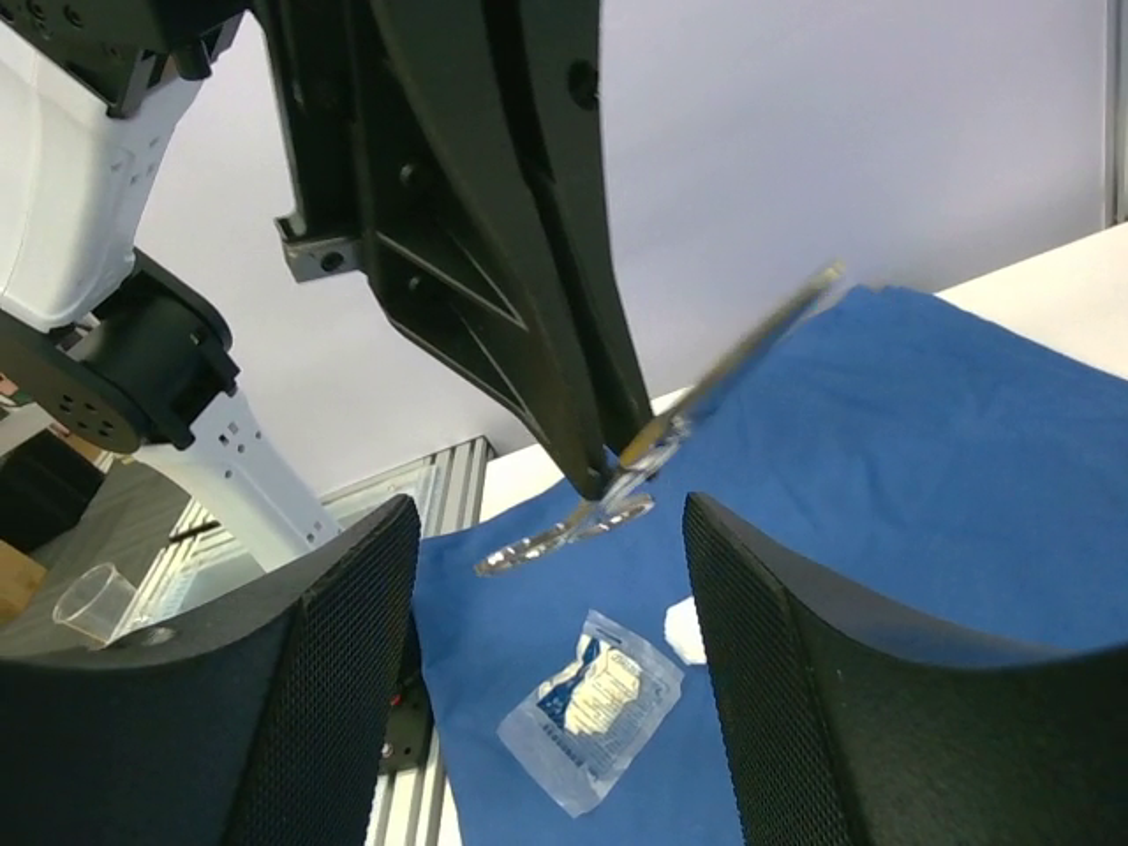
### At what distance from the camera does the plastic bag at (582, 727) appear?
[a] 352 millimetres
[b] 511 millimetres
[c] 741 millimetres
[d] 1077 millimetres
[b]

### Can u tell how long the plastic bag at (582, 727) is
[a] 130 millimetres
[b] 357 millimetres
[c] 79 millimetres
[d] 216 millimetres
[a]

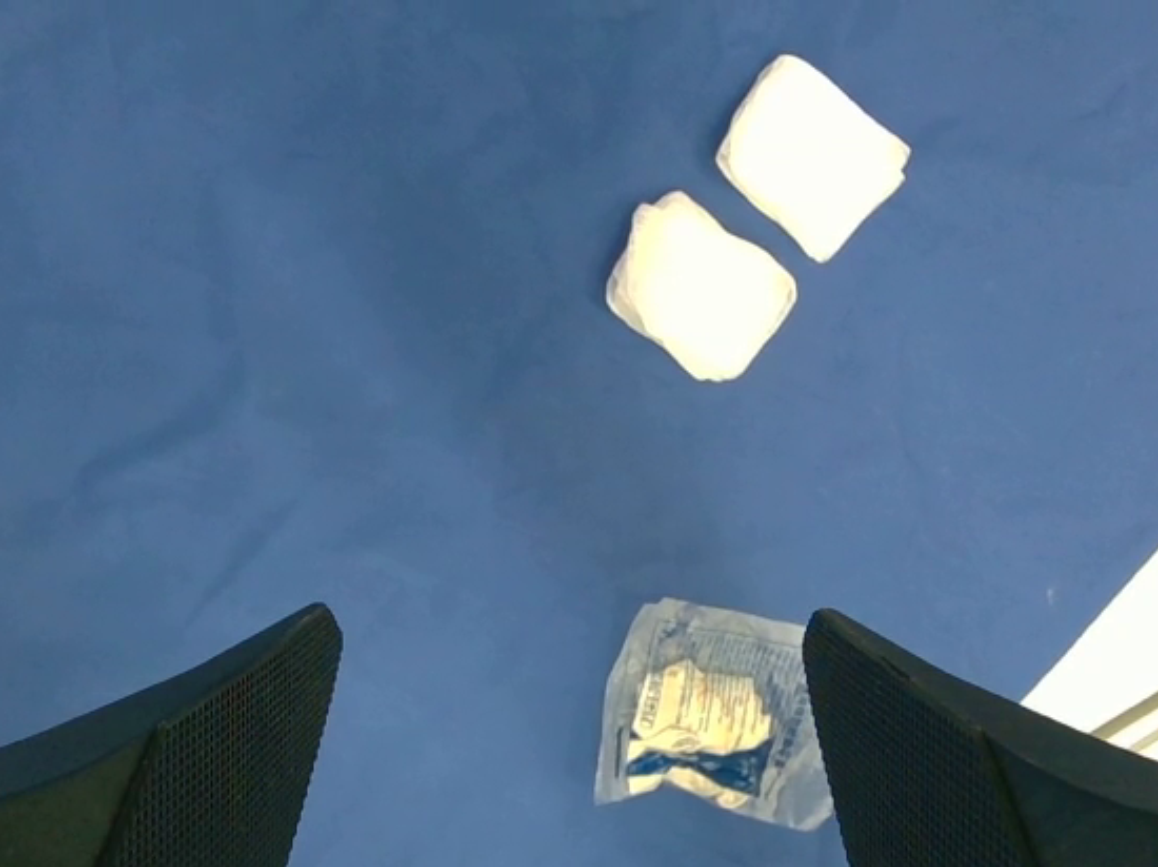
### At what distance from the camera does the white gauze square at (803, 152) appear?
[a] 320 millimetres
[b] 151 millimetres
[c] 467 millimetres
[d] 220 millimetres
[a]

